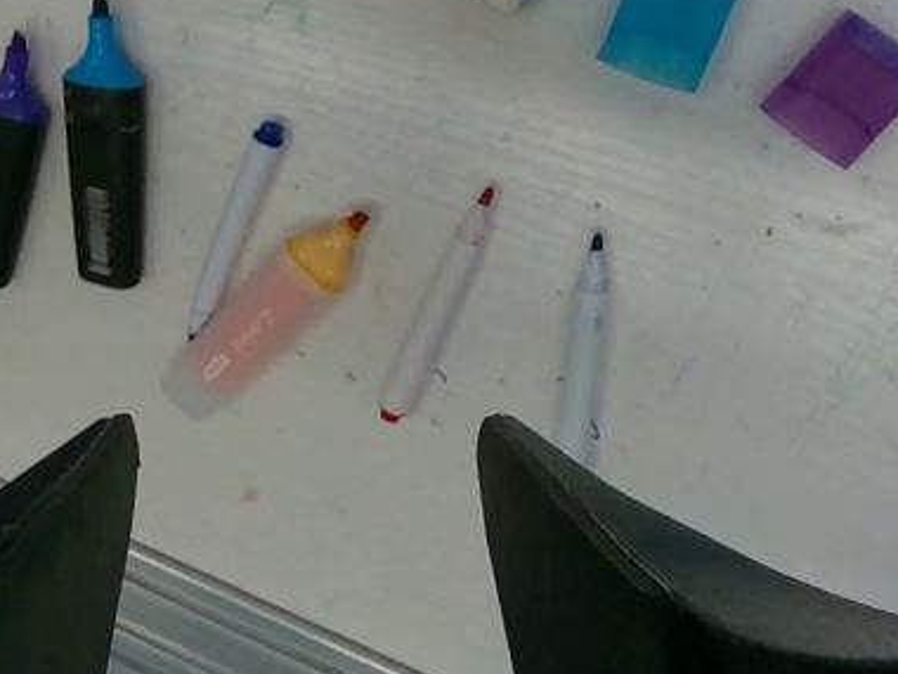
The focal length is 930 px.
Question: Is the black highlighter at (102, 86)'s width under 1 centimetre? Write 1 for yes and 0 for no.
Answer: 0

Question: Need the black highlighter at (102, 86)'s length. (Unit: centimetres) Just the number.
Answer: 9.6

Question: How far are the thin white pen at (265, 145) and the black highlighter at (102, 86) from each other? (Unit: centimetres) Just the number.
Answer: 5.5

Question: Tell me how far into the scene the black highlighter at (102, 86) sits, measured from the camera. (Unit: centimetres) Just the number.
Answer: 29.1

